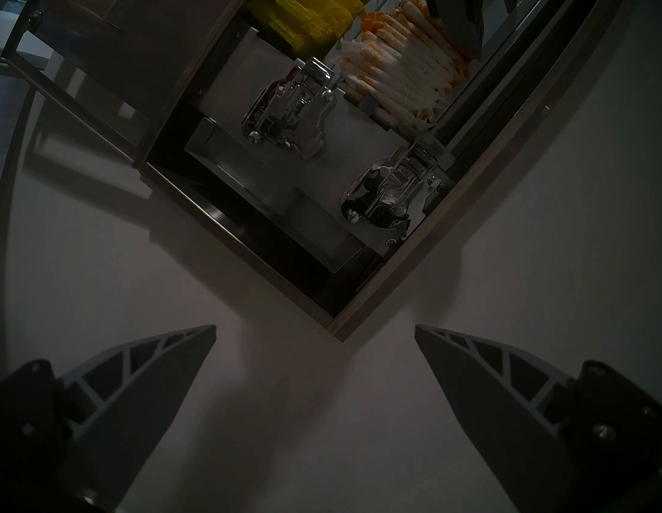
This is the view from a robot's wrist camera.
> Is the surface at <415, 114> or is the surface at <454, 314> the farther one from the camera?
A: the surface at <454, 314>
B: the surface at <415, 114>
A: the surface at <454, 314>
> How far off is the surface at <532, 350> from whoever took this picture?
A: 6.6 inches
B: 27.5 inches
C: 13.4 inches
C: 13.4 inches
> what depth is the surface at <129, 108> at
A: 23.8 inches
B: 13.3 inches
B: 13.3 inches
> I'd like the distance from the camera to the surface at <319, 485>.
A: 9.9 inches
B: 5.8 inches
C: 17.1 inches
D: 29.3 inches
C: 17.1 inches
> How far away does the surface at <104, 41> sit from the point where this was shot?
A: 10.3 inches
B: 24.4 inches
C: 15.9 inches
A: 10.3 inches
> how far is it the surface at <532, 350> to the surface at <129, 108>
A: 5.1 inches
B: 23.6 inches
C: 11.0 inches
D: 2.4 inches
B: 23.6 inches
